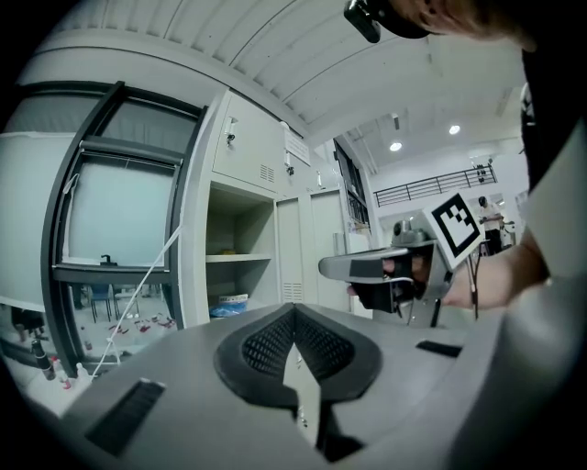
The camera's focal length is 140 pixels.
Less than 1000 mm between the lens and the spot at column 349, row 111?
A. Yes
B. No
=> B. No
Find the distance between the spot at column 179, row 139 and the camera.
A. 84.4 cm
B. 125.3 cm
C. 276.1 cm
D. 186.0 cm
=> A. 84.4 cm
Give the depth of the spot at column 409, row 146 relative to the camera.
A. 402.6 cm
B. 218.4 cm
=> A. 402.6 cm
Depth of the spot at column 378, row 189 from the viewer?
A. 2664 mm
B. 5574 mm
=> B. 5574 mm
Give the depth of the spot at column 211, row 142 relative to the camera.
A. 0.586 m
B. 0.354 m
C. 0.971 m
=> B. 0.354 m
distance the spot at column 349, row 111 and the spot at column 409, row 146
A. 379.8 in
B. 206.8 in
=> B. 206.8 in
